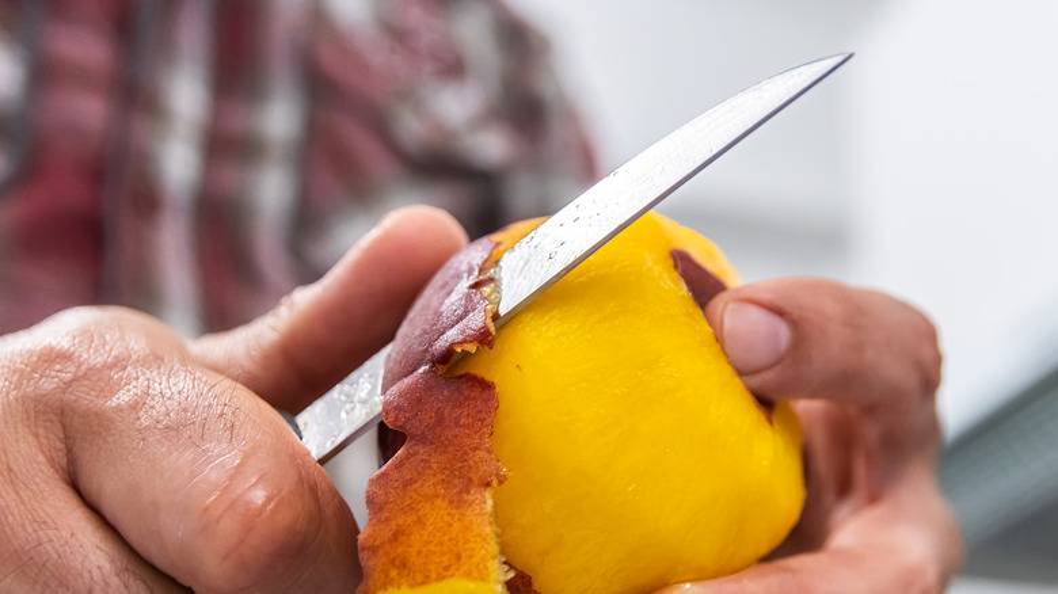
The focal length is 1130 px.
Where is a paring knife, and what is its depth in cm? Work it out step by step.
Pixel: (575, 233)
Edges: (303, 441), (848, 54)
Span in the image = √((848 − 303)² + (441 − 54)²) = 668 px
Actual span ≈ 10.5 cm
Distance = focal length × actual span / span in the image = 1130 × 10.5 / 668 = 17.8 cm
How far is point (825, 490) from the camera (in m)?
0.249
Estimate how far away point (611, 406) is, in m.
0.177
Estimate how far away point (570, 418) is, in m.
0.175
